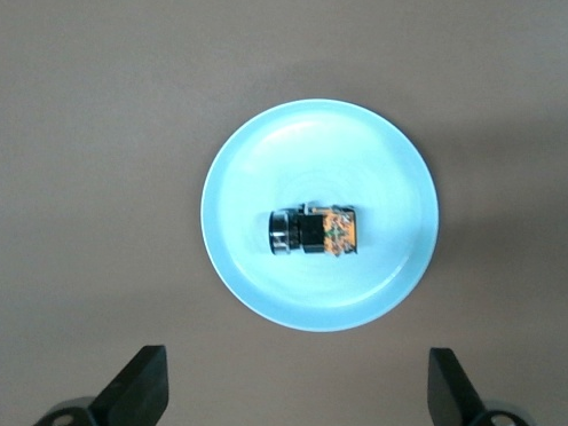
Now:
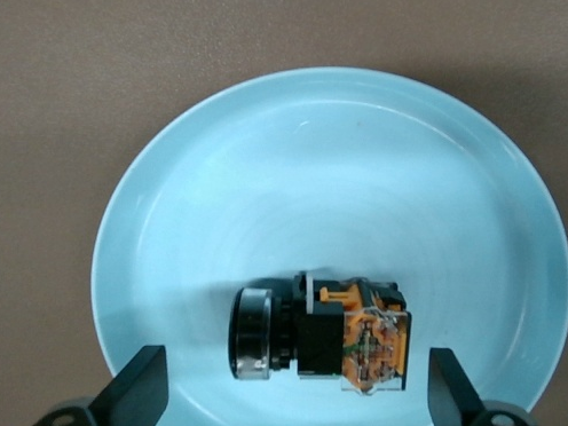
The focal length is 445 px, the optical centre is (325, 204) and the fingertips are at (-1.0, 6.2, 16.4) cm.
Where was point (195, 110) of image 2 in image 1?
[246, 125]
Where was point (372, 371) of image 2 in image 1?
[339, 244]
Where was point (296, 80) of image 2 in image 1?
[294, 107]
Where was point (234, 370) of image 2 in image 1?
[272, 249]
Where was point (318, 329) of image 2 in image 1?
[311, 222]
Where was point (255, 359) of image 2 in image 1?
[282, 243]
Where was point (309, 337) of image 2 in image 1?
[306, 226]
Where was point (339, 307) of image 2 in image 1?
[321, 213]
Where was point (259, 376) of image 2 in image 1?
[285, 252]
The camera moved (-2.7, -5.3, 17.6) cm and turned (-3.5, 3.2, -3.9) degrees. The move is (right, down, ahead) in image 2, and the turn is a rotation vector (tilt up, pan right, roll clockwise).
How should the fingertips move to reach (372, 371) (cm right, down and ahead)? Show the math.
In image 1: (339, 244)
Lens distortion: small
With the camera's turn undone = (339, 244) rotated by (3.5, -3.2, 3.9) degrees = (312, 217)
Parallax in y = 217 - 371 = -154 px
Pixels from centre = 217 - 204 = 13 px
Depth = (focal length * move down - pixels from centre * move ahead) / parallax = (445 * (-5.3) - 13 * 17.6) / (-154) = (-2358.5 - 228.8) / (-154) = -2587.3 / (-154) = 16.8 cm
Right of the camera = (x - centre x) * depth / focal length = (372 - 325) * 16.8 / 445 = 1.8 cm
Down from the camera = (y - centre y) * depth / focal length = (371 - 204) * 16.8 / 445 = 6.3 cm
Offset = (right, down, depth) - fingertips = (1.8, 6.3, 16.8) - (-1.0, 6.2, 16.4) = (2.8, 0.1, 0.4) cm
Between the fingers? maybe
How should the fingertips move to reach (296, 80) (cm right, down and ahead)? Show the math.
In image 1: (294, 107)
Lens distortion: small
With the camera's turn undone = (294, 107) rotated by (3.5, -3.2, 3.9) degrees = (276, 75)
Parallax in x = 276 - 296 = -20 px
Pixels from centre = 276 - 325 = -49 px
Depth = (focal length * move right - pixels from centre * move ahead) / parallax = (445 * (-2.7) - (-49) * 17.6) / (-20) = (-1201.5 - (-862.4)) / (-20) = -339.1 / (-20) = 17.0 cm
Right of the camera = (x - centre x) * depth / focal length = (296 - 325) * 17.0 / 445 = -1.1 cm
Down from the camera = (y - centre y) * depth / focal length = (80 - 204) * 17.0 / 445 = -4.7 cm
Offset = (right, down, depth) - fingertips = (-1.1, -4.7, 17.0) - (-1.0, 6.2, 16.4) = (-0.1, -10.9, 0.6) cm
Between the fingers? no
